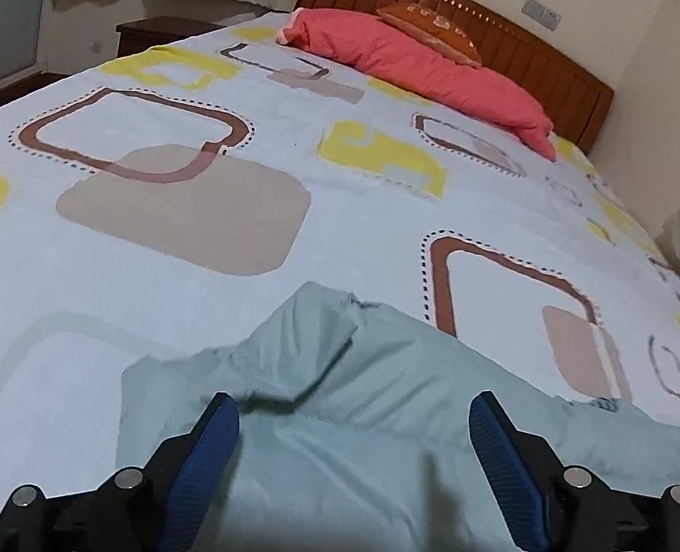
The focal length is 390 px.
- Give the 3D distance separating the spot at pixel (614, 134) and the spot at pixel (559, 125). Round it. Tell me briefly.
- Looks like 0.25 m.
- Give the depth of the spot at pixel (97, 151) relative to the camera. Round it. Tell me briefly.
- About 0.32 m from the camera.
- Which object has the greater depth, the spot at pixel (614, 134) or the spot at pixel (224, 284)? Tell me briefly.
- The spot at pixel (614, 134) is further.
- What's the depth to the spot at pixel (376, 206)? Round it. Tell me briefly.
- Somewhere near 0.40 m.
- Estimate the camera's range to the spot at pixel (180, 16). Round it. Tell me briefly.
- It's roughly 1.34 m from the lens.
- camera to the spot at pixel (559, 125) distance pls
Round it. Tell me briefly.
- 1.42 m, roughly.
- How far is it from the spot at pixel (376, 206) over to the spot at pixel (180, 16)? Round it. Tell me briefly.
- 1.61 m
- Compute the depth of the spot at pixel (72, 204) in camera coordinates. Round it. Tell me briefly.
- It's roughly 0.25 m from the lens.
